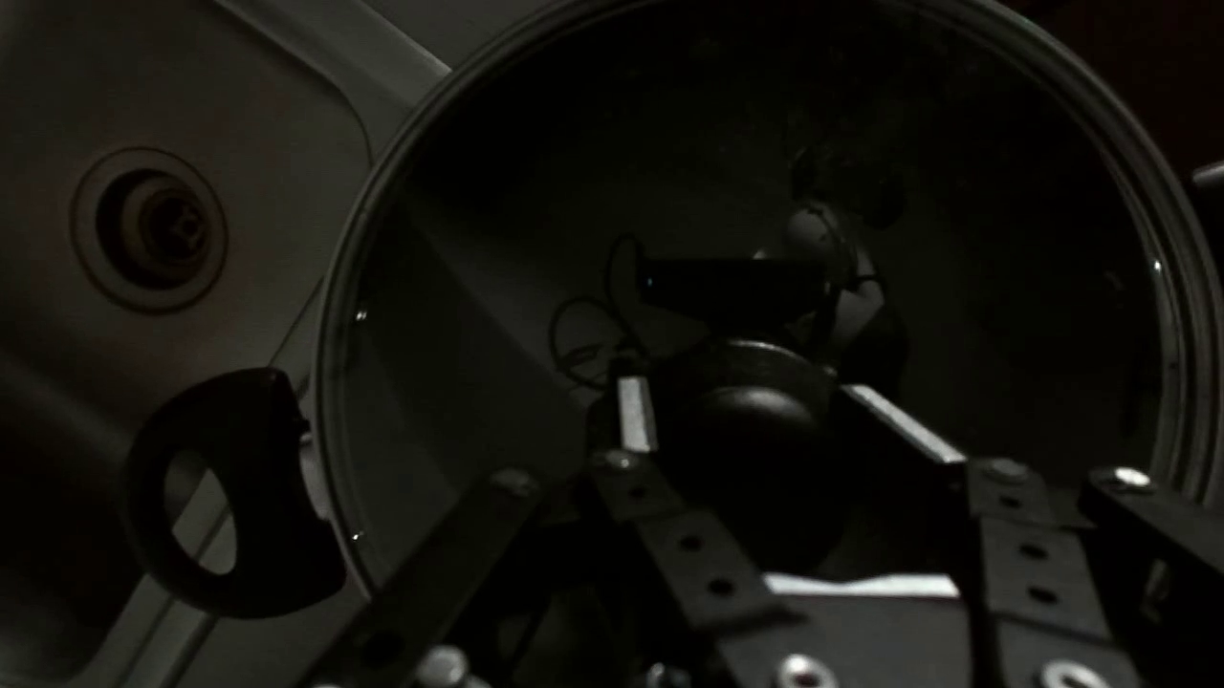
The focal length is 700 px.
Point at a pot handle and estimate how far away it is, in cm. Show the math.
Position in the image: (231, 419)
Endpoints: (193, 387), (254, 617)
Size in pixels = √((254 - 193)² + (617 - 387)²) = 238 px
True size ≈ 8.0 cm
Depth = focal length × true size / size in pixels = 700 × 8.0 / 238 = 23.5 cm
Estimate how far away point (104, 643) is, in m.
0.38
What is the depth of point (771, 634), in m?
0.08
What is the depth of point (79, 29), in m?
0.48
